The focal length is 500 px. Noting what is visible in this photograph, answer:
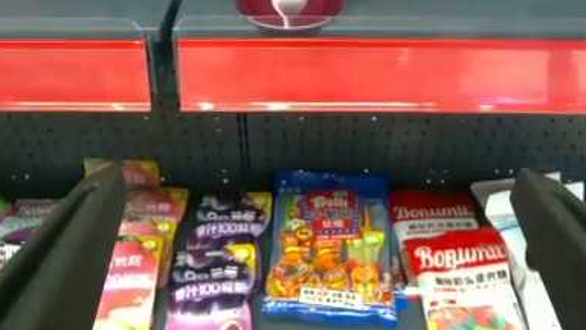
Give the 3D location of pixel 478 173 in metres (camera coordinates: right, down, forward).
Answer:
(0.290, 0.014, 0.783)

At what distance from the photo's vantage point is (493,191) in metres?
0.737

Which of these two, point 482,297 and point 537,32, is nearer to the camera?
point 537,32

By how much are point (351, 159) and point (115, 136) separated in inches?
14.17

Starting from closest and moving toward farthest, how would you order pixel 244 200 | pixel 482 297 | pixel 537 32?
pixel 537 32
pixel 482 297
pixel 244 200

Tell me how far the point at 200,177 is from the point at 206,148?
5.3 cm

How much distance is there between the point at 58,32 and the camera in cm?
29.2

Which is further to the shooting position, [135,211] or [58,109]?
[135,211]

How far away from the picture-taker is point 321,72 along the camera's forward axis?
29.0 cm

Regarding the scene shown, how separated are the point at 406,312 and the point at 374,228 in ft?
0.401

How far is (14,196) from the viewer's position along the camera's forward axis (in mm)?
805

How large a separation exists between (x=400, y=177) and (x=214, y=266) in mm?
321

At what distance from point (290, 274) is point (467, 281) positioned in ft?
0.728

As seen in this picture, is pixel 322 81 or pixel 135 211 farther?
pixel 135 211

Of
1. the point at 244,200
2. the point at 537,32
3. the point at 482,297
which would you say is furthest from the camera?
the point at 244,200

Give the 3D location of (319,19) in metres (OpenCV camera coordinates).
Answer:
(0.015, -0.081, 0.287)

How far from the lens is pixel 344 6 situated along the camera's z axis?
1.007 feet

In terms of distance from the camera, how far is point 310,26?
11.34 inches

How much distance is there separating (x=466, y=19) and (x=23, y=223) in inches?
26.46

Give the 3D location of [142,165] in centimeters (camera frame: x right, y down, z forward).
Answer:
(-23.3, 0.2, 77.6)

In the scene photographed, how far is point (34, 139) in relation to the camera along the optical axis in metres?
0.761

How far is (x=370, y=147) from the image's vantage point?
758mm

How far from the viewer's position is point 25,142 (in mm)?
764
